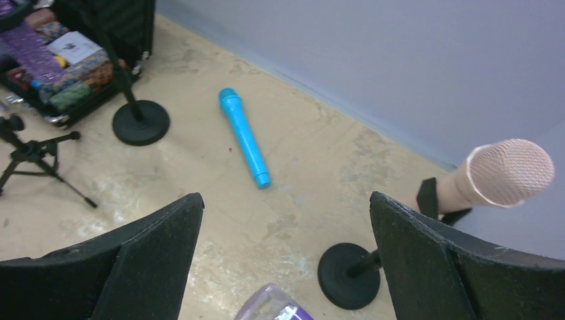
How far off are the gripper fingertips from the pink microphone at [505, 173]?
16.4 centimeters

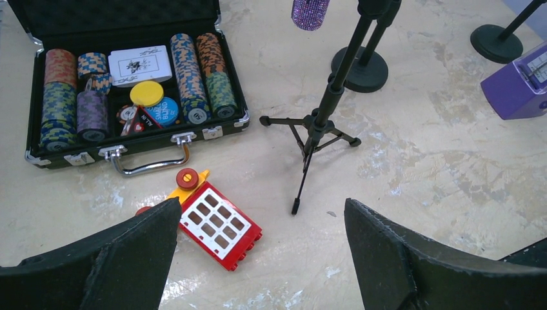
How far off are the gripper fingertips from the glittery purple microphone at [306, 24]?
23.8 centimeters

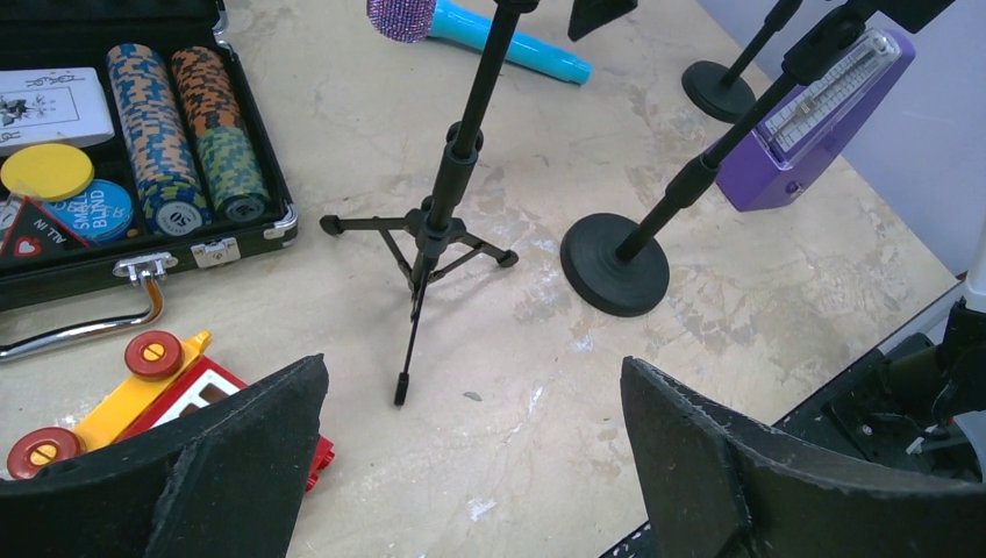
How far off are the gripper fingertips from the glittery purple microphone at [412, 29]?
22.2 centimeters

